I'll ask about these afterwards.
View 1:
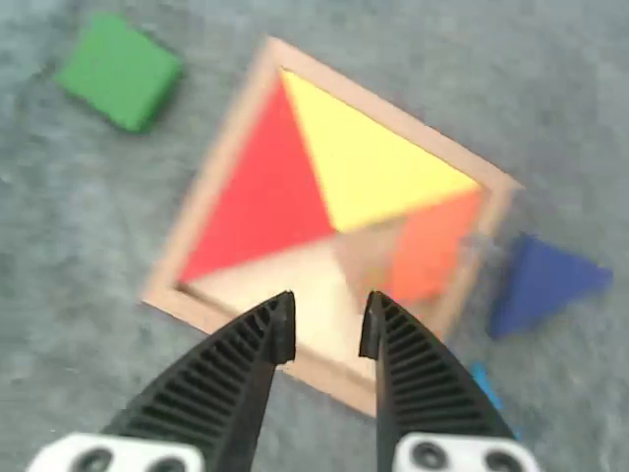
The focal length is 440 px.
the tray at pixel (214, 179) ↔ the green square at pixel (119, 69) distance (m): 0.061
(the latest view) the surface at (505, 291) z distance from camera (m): 0.213
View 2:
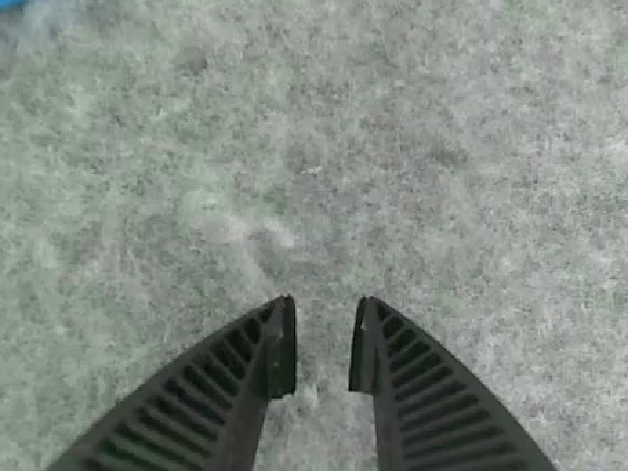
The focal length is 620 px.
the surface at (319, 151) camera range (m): 0.154
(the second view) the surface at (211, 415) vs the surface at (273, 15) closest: surface at (211, 415)
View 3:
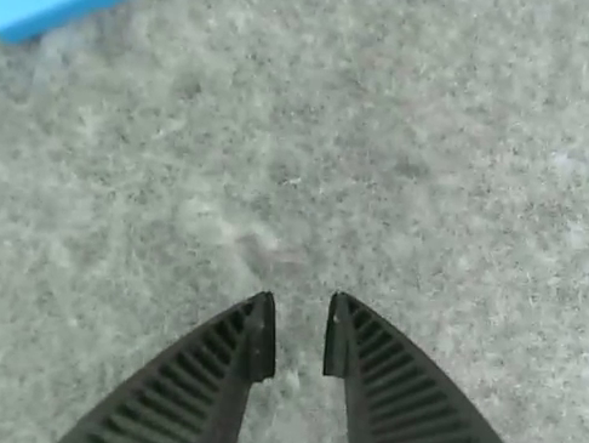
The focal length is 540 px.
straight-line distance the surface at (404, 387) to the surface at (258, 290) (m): 0.056
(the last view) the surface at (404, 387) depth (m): 0.099
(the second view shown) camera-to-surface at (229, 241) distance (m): 0.143
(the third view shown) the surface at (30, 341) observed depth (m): 0.132
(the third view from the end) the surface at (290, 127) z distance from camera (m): 0.198
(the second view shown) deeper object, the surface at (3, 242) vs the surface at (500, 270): surface at (500, 270)
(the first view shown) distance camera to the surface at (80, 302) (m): 0.189
